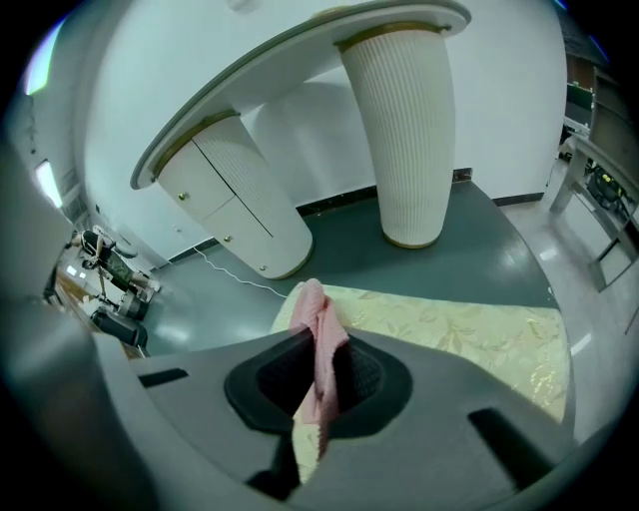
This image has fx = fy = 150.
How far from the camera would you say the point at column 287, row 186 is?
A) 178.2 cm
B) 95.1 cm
B

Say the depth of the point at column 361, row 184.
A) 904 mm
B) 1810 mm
A

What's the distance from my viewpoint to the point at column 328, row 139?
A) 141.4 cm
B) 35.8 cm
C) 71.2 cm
C

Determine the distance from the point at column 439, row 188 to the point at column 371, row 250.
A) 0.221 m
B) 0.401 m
B

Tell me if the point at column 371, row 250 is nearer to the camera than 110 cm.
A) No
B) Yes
B

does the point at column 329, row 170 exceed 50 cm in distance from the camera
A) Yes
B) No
A

